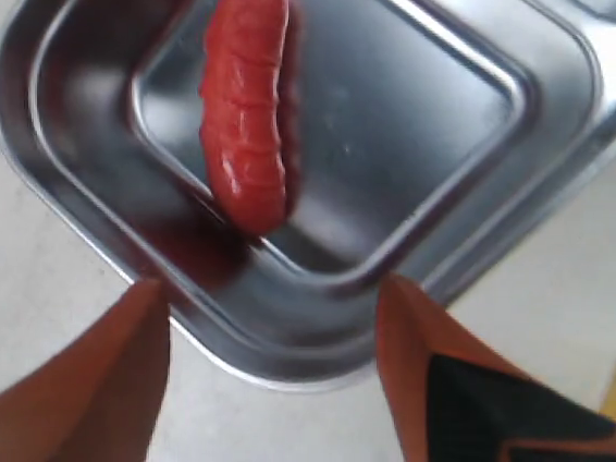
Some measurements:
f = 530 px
**Question:** For this frame, decide whether the end effector is aligned with the sausage at pixel column 244, row 39 to within 0.04 meters. (yes/no)
**Answer:** no

**Question:** how far forward along the gripper's axis is the sausage at pixel column 244, row 39 relative to the finger tips
Tell me briefly.
**Answer:** 0.077 meters more.

